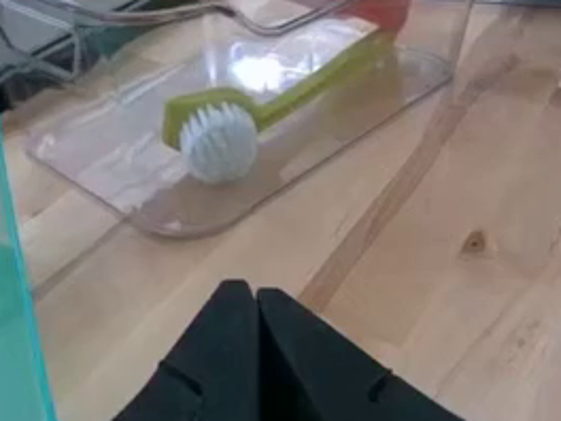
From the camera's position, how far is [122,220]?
1.079 feet

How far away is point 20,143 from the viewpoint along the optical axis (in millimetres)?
387

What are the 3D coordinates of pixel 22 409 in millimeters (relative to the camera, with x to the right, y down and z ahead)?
(-92, 71, 238)

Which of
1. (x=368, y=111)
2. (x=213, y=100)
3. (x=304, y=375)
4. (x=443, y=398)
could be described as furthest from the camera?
(x=368, y=111)

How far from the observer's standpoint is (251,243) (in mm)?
313

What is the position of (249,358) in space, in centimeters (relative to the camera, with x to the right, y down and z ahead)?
(-0.4, 1.7, 7.9)

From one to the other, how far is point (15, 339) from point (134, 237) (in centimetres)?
7.6

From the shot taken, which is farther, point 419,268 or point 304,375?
point 419,268

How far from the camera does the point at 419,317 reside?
10.88 inches

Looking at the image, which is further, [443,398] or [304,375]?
[443,398]

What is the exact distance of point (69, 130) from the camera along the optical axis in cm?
39.4

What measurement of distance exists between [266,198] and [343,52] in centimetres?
8.9

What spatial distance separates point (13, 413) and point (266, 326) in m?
0.183

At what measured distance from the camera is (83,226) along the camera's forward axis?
0.324m

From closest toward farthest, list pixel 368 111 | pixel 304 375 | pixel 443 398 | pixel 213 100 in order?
pixel 304 375
pixel 443 398
pixel 213 100
pixel 368 111

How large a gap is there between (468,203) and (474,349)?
9.0 centimetres

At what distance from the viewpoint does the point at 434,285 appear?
0.290m

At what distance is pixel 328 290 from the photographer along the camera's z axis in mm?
288

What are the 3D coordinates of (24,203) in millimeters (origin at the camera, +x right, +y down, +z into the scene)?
(-131, -4, 340)

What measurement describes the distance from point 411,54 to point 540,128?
0.082 m

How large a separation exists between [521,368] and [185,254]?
142 millimetres

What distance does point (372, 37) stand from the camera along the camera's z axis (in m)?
0.377

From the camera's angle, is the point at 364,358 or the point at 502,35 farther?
the point at 502,35
